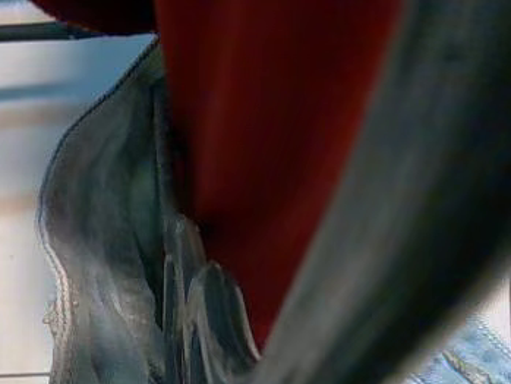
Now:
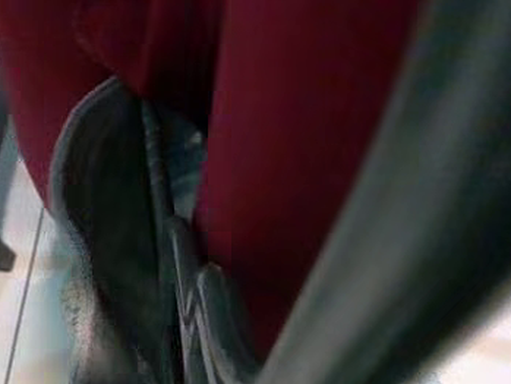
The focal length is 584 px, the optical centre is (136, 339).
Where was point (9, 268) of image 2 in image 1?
out of view
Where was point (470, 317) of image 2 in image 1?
on the gripper
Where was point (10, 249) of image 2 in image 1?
out of view
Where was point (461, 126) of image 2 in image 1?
on the gripper
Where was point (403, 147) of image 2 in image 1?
on the gripper
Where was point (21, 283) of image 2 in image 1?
out of view
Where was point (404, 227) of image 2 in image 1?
on the gripper
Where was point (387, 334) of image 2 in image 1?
on the gripper
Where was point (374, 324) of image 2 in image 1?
on the gripper
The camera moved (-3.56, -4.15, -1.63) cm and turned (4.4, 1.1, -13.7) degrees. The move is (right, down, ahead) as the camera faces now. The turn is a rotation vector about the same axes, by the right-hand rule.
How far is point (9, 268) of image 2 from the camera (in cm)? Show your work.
In image 1: out of view, so can't triangulate
Depth by eye ≈ 68.3 cm
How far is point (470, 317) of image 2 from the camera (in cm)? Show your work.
In image 1: it moves with the camera, so can't triangulate
Depth by eye ≈ 5.5 cm
